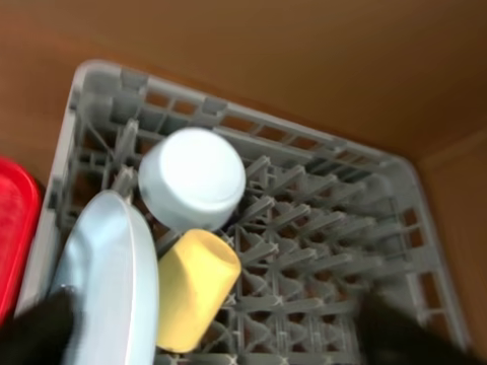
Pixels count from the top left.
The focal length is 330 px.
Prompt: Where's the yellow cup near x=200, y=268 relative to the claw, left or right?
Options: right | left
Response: left

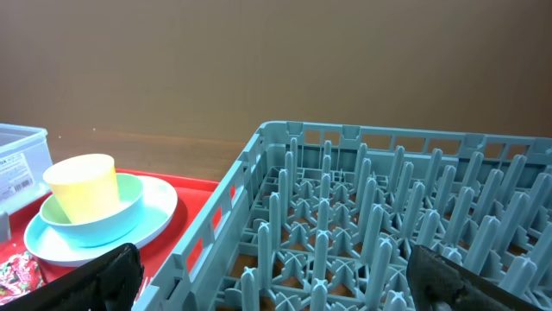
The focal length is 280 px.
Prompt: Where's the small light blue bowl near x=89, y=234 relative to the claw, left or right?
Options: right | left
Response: left

